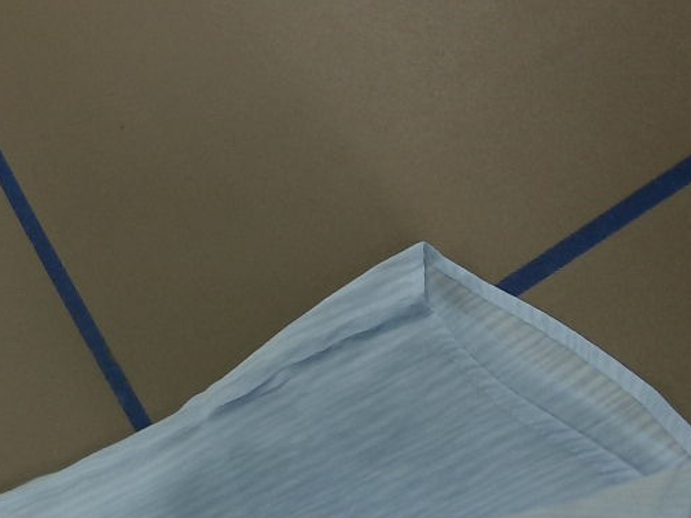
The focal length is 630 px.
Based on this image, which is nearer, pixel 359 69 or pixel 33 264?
pixel 359 69

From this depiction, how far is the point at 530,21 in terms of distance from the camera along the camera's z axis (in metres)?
0.306

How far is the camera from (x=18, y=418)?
1.086 ft

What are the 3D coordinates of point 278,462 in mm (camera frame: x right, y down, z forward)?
(-32, 97, 299)

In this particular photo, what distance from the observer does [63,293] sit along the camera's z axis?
33.6 cm

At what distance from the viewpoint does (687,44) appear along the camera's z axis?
29.0cm

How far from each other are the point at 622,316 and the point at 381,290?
0.104 m

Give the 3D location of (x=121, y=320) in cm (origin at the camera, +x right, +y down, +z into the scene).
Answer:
(-11.7, 3.2, 32.7)

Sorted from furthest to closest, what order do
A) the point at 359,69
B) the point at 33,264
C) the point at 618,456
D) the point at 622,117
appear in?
1. the point at 33,264
2. the point at 359,69
3. the point at 622,117
4. the point at 618,456

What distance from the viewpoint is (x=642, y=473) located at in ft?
0.873

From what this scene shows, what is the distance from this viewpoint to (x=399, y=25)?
12.54 inches

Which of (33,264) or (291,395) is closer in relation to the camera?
(291,395)

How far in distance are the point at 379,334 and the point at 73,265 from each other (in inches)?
6.73

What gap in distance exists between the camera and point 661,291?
10.94 inches

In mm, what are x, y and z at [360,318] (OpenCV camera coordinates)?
(7, 28, 296)

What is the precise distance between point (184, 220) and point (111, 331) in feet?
0.230

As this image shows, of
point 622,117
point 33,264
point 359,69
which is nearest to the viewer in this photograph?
point 622,117

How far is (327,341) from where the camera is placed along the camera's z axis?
298mm

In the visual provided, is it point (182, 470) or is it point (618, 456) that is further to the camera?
point (182, 470)

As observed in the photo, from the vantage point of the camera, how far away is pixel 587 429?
0.273 metres

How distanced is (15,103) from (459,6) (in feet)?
0.821

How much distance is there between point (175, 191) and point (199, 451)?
13.3cm

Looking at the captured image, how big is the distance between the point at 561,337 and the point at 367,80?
153mm
